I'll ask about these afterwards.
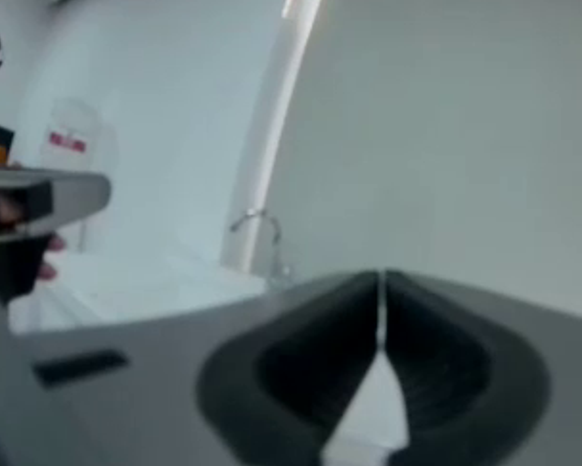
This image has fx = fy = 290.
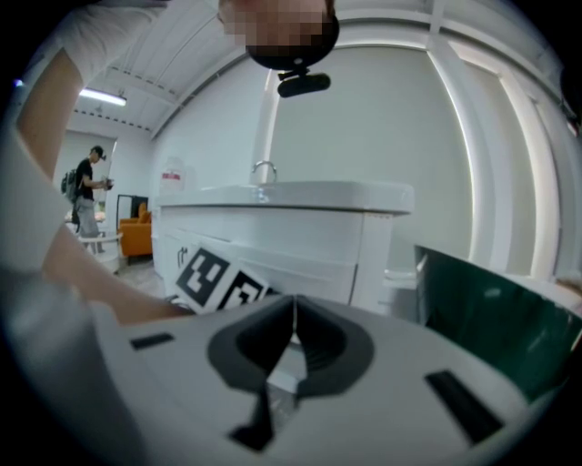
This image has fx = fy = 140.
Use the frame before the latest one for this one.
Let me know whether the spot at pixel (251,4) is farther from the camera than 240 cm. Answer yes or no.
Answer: no
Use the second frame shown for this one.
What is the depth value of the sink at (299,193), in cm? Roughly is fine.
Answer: Around 26 cm.
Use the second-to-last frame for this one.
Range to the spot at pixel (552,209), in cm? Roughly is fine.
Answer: Depth: 69 cm.
